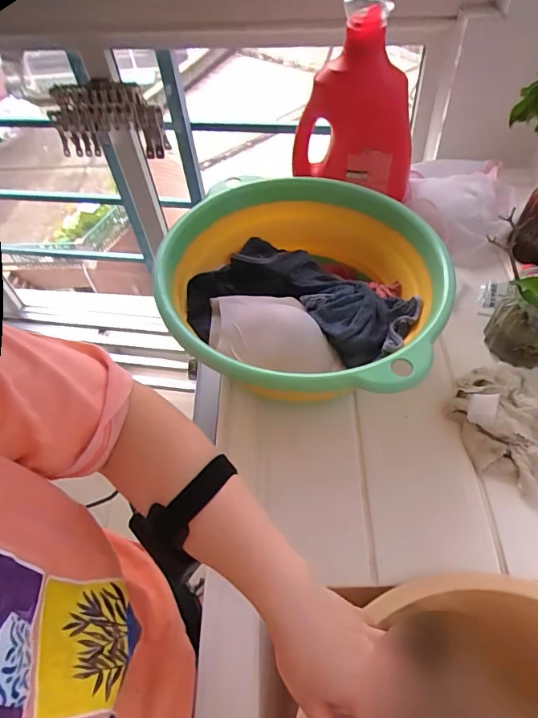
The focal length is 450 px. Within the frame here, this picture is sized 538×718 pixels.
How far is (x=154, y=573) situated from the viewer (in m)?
0.457

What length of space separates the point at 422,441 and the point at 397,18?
0.811 meters

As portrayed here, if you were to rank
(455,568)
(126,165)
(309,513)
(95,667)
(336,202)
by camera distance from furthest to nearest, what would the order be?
(126,165)
(336,202)
(309,513)
(455,568)
(95,667)

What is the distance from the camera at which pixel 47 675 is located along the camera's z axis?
28.0 centimetres

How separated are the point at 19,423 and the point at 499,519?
1.588ft

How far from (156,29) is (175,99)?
0.695 feet

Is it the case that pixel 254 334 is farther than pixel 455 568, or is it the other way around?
pixel 254 334

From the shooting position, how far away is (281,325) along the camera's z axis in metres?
0.553

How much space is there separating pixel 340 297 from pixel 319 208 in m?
0.179

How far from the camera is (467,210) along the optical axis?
29.59 inches

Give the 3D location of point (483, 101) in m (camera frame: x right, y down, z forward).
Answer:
(0.493, -0.590, 1.029)

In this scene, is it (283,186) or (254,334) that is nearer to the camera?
(254,334)

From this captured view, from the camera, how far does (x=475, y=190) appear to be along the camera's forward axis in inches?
30.05

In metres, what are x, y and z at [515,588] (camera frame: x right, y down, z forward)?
(0.243, 0.225, 0.441)

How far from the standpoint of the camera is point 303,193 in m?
0.667

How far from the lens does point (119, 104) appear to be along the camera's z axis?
42.68 inches

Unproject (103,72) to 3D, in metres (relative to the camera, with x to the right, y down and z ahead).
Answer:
(-0.417, -0.720, 1.128)

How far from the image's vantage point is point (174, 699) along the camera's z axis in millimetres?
367

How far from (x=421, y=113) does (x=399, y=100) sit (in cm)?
49.8

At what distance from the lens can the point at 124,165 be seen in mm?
1309

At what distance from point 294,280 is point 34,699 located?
0.524m

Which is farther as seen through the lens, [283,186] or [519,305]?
[283,186]

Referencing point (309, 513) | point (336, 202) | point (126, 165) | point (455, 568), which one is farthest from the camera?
point (126, 165)
